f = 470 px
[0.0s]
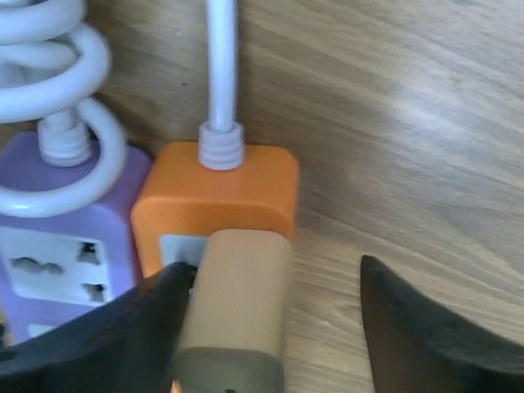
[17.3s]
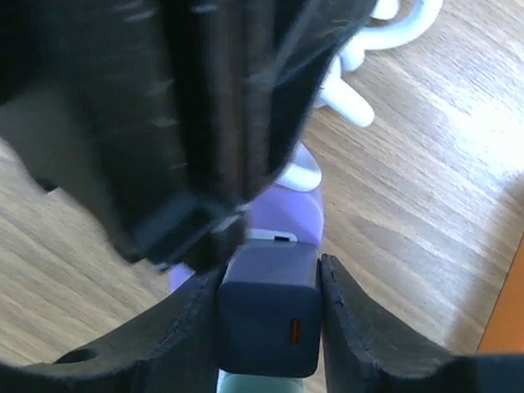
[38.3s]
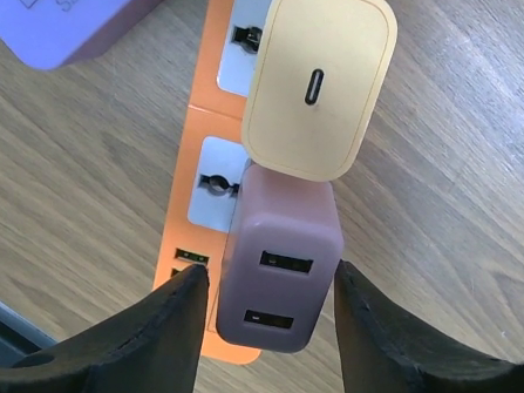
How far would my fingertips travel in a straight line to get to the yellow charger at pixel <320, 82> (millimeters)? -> The fingertips are 68mm from the yellow charger at pixel <320, 82>.
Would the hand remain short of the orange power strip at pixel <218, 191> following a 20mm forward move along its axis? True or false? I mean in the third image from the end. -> False
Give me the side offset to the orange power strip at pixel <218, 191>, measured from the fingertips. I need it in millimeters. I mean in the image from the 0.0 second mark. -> Just about 15mm left.
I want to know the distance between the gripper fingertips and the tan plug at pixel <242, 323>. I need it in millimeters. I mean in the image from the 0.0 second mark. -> Something like 39mm.
